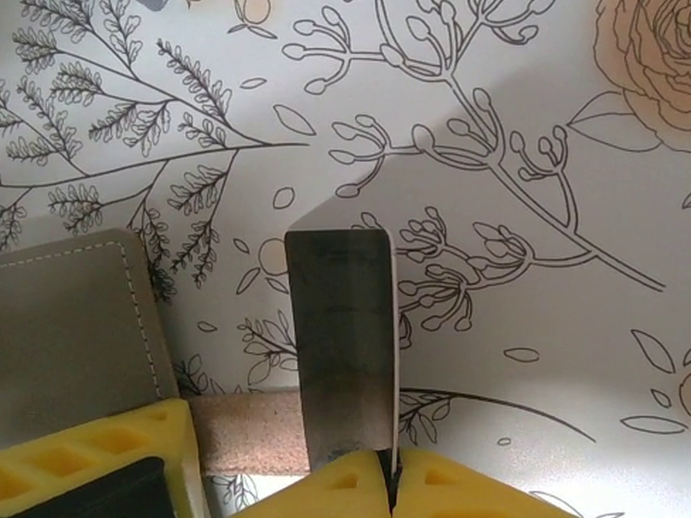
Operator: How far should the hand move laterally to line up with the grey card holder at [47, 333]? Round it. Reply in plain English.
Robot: Measured left/right from the fingertips, the grey card holder at [47, 333] sits 3 inches left.
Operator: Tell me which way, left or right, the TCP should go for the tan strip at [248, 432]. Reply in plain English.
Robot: Relative to the end effector, the tan strip at [248, 432] falls on the left.
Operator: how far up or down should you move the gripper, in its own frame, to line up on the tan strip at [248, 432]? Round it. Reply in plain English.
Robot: In gripper coordinates, the vertical correction needed to align with the tan strip at [248, 432] is 1 inch down.
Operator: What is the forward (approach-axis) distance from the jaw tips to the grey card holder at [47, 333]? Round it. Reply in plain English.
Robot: The approach depth from the fingertips to the grey card holder at [47, 333] is about 2 inches.
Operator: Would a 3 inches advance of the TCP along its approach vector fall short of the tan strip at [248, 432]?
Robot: No
